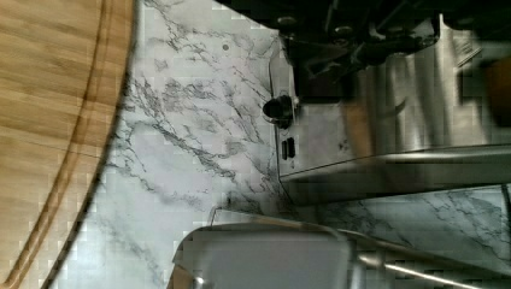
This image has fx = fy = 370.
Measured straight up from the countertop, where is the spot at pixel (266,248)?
21.8 cm
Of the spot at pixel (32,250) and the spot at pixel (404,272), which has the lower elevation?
the spot at pixel (32,250)
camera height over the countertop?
33.9 cm
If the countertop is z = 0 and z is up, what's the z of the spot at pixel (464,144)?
18.3 cm
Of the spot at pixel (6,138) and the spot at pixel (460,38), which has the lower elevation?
the spot at pixel (6,138)
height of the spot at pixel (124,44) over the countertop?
1.8 cm
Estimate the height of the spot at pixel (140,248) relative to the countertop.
0.0 cm
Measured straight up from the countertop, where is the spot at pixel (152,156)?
0.0 cm
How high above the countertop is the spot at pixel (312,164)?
10.0 cm
